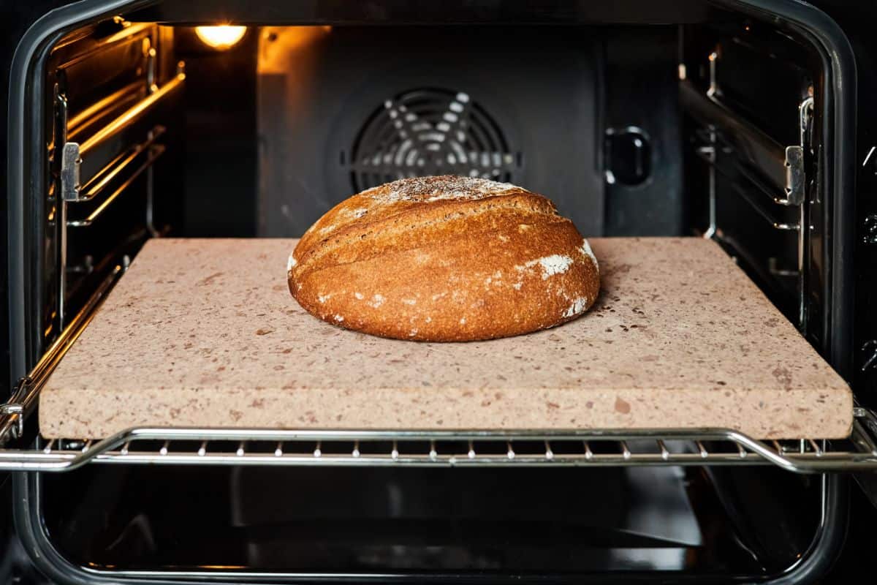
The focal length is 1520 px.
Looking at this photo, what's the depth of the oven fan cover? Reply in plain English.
The depth is 5ft.
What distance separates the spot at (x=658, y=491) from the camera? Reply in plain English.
I'd say 4ft.
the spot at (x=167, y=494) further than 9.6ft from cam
nope
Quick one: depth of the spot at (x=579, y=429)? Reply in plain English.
The spot at (x=579, y=429) sits about 3ft away.
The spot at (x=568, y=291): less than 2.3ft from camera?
nope
